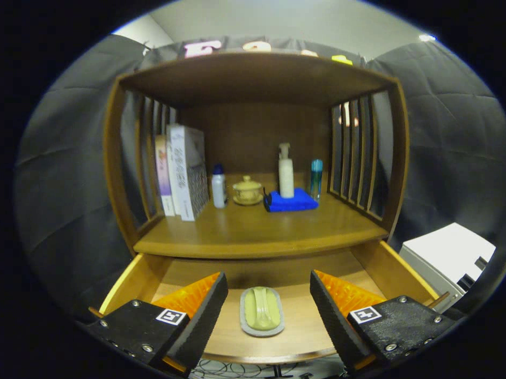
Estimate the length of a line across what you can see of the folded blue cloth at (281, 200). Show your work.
True size: about 13.0 cm
Opposite edges: (264, 203), (311, 197)
Size in pixels = sqrt((311 - 264)^2 + (203 - 197)^2) = 47 px
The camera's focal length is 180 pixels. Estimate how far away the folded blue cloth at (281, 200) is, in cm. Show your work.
Distance = focal length * true size / size in pixels = 180 * 13.0 / 47 = 49.8 cm
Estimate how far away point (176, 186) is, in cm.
35.3
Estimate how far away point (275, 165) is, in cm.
56.0
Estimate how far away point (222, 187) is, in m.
0.448
